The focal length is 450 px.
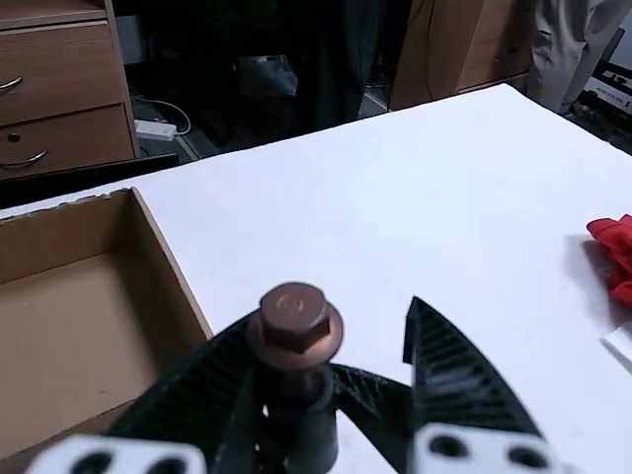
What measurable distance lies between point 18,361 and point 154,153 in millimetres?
1015

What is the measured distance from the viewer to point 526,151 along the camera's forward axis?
0.477 m

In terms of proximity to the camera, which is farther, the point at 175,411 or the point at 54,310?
the point at 54,310

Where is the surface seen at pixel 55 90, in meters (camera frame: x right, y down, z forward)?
(-0.456, -0.257, 0.812)

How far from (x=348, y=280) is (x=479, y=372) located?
230 millimetres

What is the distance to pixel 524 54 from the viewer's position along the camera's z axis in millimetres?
1450

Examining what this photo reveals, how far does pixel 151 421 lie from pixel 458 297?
0.279 m

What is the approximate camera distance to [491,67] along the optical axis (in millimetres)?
1386

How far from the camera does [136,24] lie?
129.4 centimetres

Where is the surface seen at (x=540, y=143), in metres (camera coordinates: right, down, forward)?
(0.255, -0.097, 0.493)

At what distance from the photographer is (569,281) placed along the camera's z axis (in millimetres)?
350

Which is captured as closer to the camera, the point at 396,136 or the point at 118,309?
the point at 118,309

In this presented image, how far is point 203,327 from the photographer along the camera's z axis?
0.236 metres

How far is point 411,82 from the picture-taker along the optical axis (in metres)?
1.489

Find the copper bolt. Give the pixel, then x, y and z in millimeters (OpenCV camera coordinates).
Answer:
(294, 320), at (-3, 19, 97)

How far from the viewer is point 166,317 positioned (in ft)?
0.924

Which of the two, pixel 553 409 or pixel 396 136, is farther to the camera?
pixel 396 136

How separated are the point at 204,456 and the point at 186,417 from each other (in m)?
0.011
